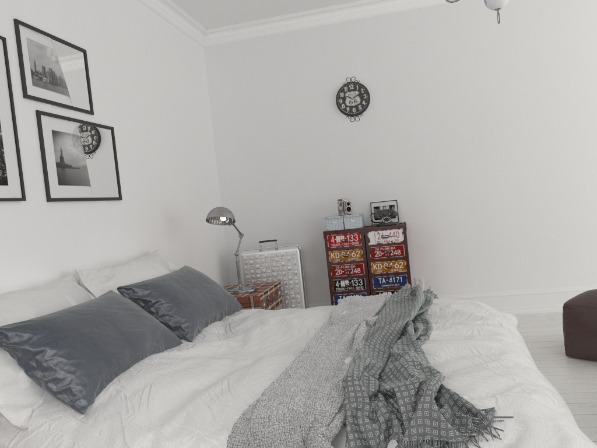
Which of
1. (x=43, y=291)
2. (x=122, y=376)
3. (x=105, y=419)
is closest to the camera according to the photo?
(x=105, y=419)

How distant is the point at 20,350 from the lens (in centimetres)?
189

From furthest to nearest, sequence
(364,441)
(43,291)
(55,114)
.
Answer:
(55,114)
(43,291)
(364,441)

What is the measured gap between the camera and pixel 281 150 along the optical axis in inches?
202

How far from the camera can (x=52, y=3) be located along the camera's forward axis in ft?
9.72

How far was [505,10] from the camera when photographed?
15.2 ft

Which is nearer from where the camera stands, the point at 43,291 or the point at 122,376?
the point at 122,376

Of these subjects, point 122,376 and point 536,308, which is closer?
point 122,376

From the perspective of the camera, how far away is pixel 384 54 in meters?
4.87

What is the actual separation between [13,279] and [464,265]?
3.74 metres

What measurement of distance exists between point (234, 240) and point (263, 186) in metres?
0.63

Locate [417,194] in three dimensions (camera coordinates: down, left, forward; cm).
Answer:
(-28, -112, 487)

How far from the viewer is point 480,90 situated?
4704 mm

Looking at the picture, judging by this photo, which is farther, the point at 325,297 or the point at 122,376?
the point at 325,297

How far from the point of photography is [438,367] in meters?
2.03

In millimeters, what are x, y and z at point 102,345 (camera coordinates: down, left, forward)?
(482, 776, 2050)

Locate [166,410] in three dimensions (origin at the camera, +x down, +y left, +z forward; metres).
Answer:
(0.67, 0.47, 1.86)

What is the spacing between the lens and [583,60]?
14.8 feet

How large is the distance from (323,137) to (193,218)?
1477 mm

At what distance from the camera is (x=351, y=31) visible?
492cm

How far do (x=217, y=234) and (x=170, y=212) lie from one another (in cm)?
100

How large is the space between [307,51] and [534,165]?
237cm

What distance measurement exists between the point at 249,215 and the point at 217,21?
1.89m
